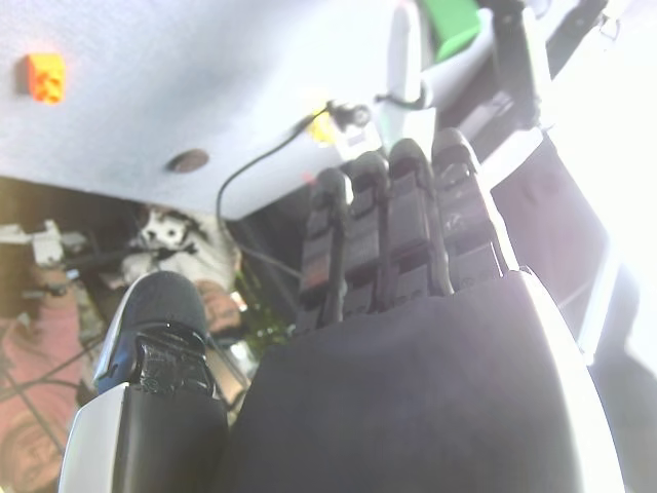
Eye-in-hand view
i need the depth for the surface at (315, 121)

508 millimetres

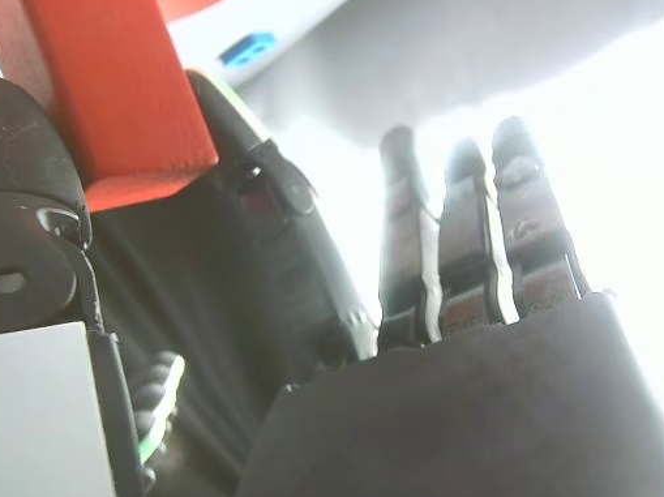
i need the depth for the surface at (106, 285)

754 millimetres

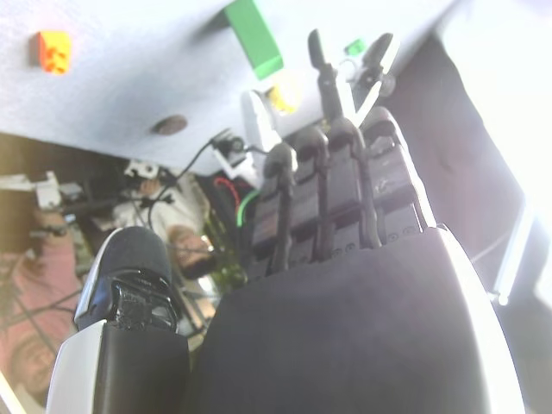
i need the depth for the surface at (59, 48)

197 millimetres

